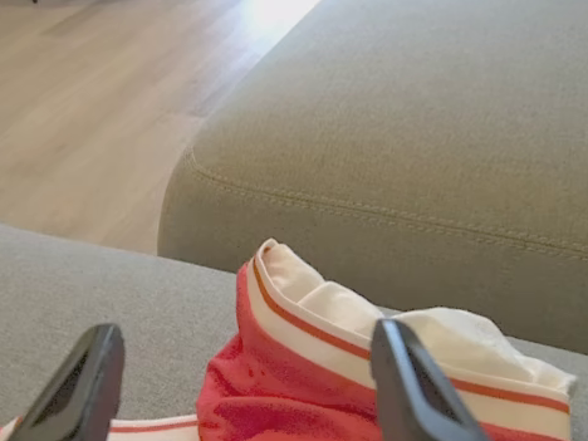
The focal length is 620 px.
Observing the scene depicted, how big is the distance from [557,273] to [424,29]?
0.310 metres

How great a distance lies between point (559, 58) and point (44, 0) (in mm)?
1857

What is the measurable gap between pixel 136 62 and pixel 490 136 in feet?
4.132

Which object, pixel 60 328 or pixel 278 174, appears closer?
pixel 60 328

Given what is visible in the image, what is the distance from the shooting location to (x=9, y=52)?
1.666 meters

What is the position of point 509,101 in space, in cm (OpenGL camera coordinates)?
(16.4, 9.0, -50.7)

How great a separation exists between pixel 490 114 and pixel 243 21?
135.6 centimetres

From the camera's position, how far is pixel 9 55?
5.418 feet

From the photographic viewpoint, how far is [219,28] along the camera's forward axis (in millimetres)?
1717

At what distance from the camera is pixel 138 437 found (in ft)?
0.791

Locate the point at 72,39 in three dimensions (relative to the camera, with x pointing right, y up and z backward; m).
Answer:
(-0.611, 0.496, -1.718)

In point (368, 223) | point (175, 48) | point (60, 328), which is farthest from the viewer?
point (175, 48)

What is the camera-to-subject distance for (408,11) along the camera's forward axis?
68.3 centimetres

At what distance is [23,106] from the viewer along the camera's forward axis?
1395 mm

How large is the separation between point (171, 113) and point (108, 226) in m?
0.390

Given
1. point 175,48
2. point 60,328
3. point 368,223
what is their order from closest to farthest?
1. point 60,328
2. point 368,223
3. point 175,48

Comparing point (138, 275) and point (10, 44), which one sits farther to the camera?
point (10, 44)

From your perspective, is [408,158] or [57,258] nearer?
[57,258]

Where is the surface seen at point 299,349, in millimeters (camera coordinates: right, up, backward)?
(2, -47, -222)

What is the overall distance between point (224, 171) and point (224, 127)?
51 mm

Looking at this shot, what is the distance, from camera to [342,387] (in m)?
0.214

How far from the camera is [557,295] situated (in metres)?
0.430

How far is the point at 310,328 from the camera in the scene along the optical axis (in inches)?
8.88
